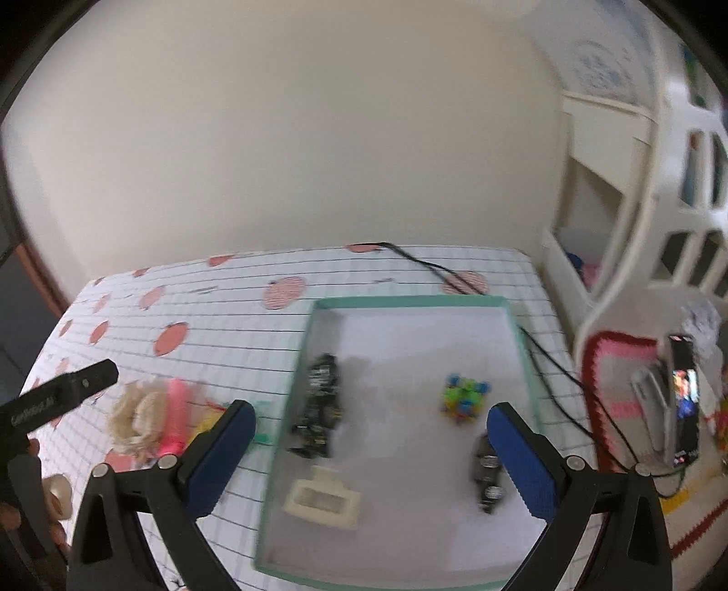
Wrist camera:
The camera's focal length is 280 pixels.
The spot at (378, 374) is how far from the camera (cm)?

Approximately 28.5 cm

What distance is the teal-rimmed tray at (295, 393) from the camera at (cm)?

Approximately 27.3 cm

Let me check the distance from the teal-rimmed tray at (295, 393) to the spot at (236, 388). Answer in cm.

Approximately 7.0 cm

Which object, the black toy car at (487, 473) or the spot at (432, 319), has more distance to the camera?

The spot at (432, 319)

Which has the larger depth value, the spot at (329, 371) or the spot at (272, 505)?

The spot at (329, 371)

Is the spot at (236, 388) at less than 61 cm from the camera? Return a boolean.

True

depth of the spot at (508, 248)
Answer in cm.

Approximately 44.8 cm

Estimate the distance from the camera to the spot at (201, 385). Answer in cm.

Approximately 27.5 cm

